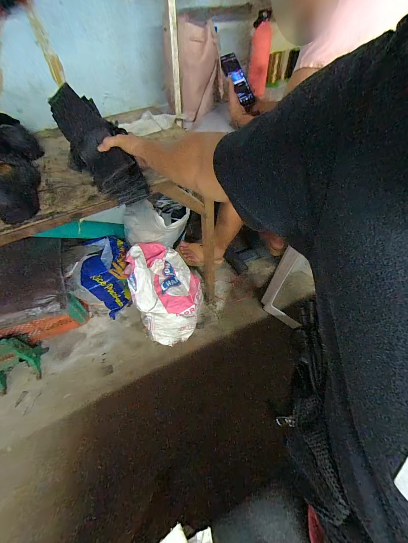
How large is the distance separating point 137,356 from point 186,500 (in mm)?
641

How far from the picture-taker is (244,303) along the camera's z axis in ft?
3.931

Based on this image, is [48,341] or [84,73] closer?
[84,73]

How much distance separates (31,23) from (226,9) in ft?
2.124

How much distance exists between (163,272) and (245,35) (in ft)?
3.411

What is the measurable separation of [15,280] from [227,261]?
0.987 metres

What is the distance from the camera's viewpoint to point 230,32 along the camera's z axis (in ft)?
2.997

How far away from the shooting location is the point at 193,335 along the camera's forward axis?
1112 millimetres

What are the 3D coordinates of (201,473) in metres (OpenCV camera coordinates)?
(-0.005, 0.506, 0.576)

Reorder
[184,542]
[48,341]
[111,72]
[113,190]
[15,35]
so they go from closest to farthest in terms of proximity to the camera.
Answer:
1. [184,542]
2. [113,190]
3. [15,35]
4. [111,72]
5. [48,341]

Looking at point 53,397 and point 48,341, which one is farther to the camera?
point 48,341

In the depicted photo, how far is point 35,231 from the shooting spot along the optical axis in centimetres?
52.8

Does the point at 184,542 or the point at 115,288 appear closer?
the point at 184,542

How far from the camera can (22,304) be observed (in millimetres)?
793

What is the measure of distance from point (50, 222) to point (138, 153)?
25.5 centimetres

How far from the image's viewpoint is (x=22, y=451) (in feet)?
2.820

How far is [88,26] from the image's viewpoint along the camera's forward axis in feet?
2.651

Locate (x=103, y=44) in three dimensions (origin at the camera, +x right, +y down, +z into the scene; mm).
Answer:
(-367, -832, 840)

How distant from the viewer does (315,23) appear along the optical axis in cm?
99.0

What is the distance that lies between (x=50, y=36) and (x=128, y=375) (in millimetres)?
1288

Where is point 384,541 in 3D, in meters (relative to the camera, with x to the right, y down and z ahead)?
(0.152, 0.227, 0.194)

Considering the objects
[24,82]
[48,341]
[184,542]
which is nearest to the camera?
[184,542]

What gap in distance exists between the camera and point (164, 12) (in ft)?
2.579
